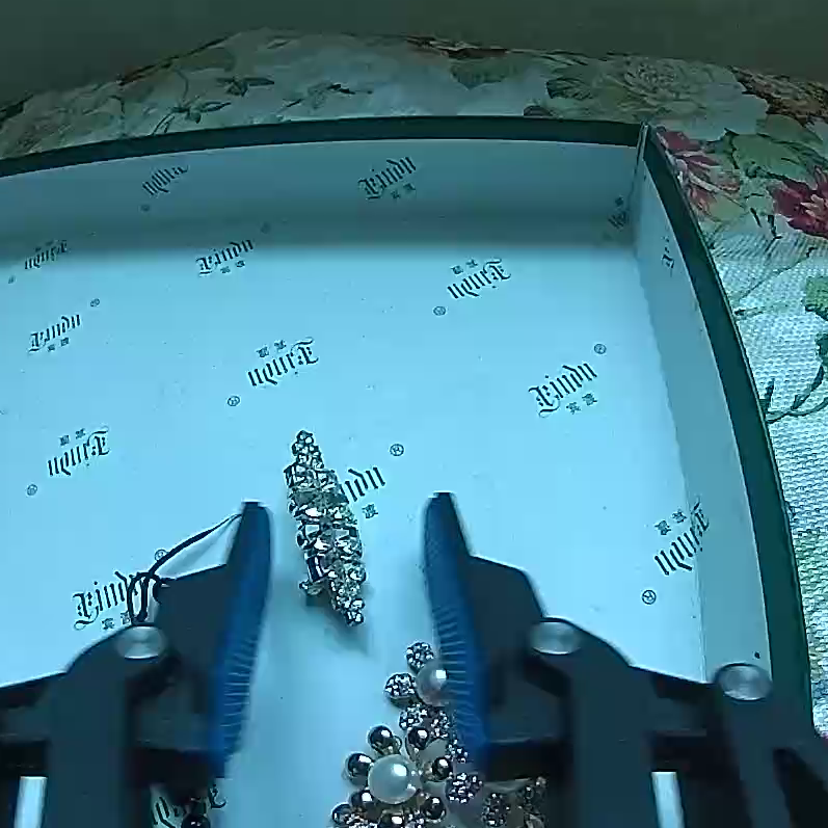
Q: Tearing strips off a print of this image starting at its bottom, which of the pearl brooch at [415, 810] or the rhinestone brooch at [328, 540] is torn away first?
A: The pearl brooch.
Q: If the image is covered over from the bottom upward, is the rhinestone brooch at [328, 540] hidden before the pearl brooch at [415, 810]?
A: No.
